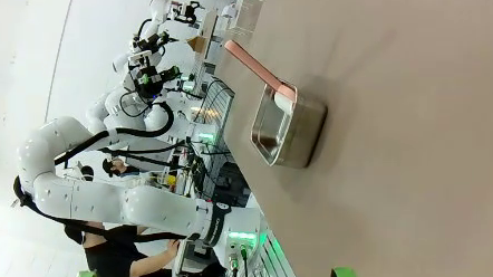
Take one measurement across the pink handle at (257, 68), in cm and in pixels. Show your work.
True size ≈ 13.9 cm
Endpoints: (226, 42), (295, 99)
Apparent size = √((295 - 226)² + (99 - 42)²) = 89 px
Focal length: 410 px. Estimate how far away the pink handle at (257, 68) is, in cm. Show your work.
Distance from the camera = focal length × true size / apparent size = 410 × 13.9 / 89 = 64.0 cm
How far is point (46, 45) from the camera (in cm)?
401.6
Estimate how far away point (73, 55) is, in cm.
414.5
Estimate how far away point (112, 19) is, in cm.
409.7
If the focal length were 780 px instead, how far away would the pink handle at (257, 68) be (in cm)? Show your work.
Distance from the camera = focal length × true size / apparent size = 780 × 13.9 / 89 = 121.8 cm
